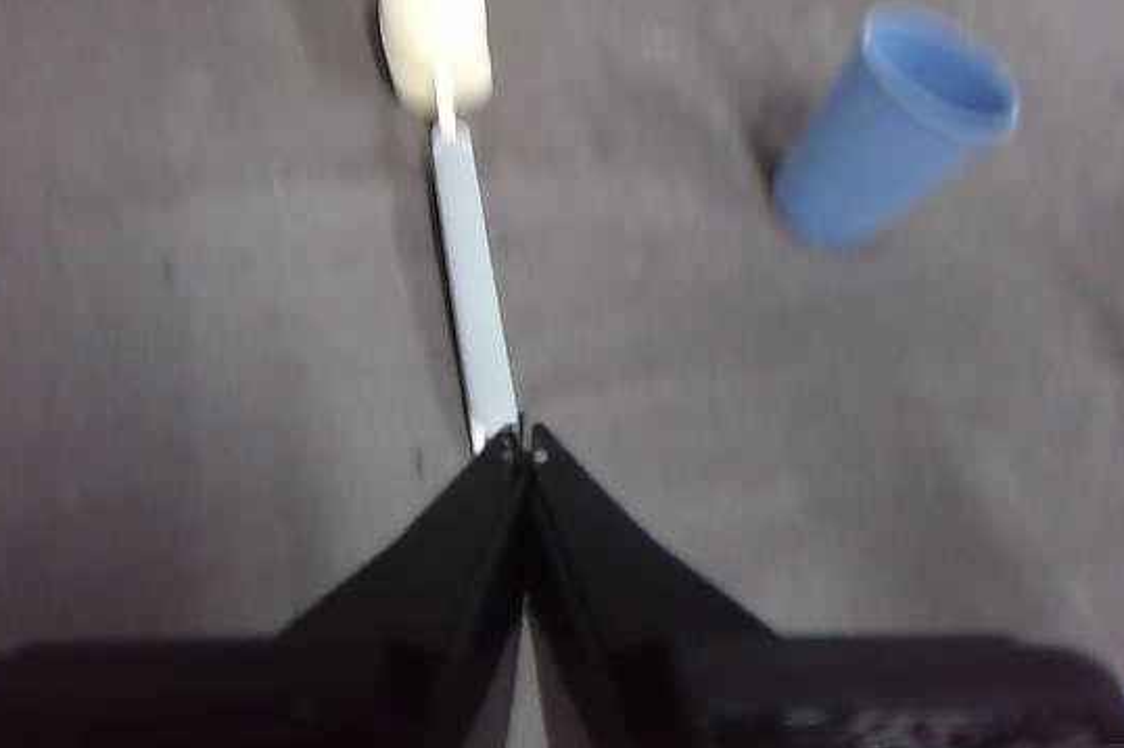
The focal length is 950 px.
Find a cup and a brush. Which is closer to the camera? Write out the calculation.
Cup: at (888, 128), depth ≈ 44.4 cm
Brush: at (469, 266), depth ≈ 39.5 cm
Depths: 39.5 < 44.4
Closer to the camera: brush
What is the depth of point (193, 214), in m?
0.382
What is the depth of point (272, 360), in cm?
35.4
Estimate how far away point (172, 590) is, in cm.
29.5
